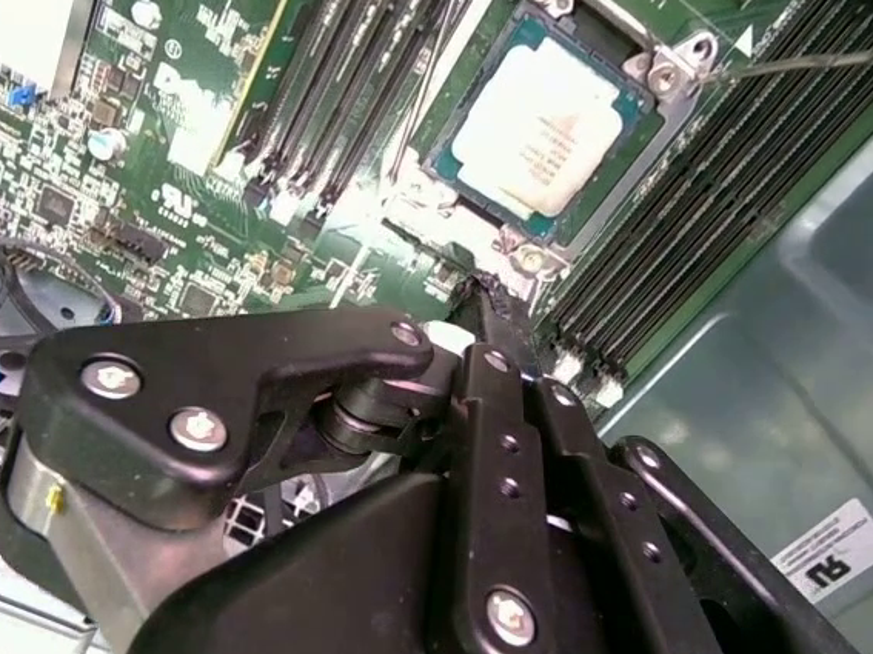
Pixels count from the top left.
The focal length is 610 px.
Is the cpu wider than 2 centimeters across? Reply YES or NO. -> YES
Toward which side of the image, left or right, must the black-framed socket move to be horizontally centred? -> Left
